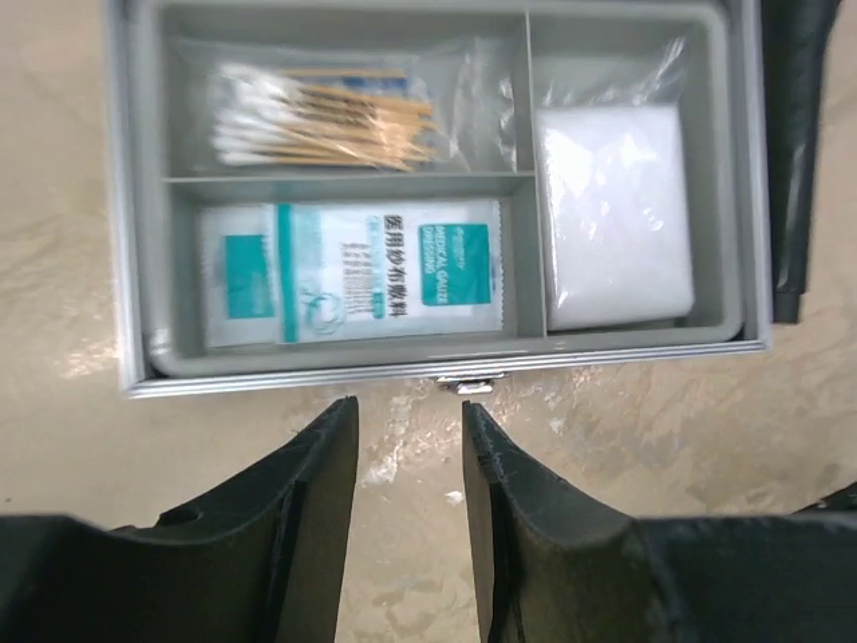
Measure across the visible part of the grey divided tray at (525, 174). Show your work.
Physical size ≈ 25.3 cm
Edges: (113, 199), (764, 172)
Size in the image = √((764 − 113)² + (199 − 172)²) = 652 px
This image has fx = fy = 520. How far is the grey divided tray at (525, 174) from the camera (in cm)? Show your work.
Depth = focal length × physical size / size in the image = 520 × 25.3 / 652 = 20.2 cm
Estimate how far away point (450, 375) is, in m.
0.202
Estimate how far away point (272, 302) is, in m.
0.218
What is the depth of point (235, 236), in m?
0.218
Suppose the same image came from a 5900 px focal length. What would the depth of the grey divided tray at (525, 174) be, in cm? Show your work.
Depth = focal length × physical size / size in the image = 5900 × 25.3 / 652 = 228.9 cm
